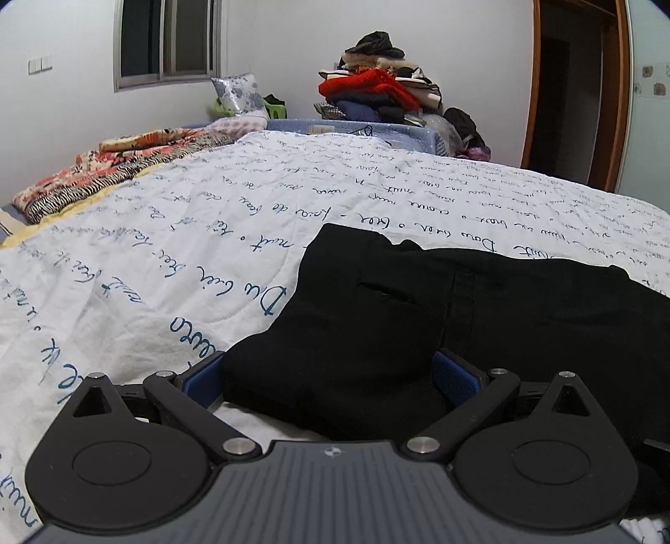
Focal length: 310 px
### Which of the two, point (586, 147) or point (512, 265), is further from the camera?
point (586, 147)

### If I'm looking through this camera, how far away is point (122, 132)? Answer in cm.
162

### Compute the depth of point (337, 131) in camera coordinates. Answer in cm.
124

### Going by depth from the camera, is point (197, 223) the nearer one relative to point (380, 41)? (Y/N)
Y

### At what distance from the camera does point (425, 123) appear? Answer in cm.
200

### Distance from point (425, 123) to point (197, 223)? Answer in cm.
216

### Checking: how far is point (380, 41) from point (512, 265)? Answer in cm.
238

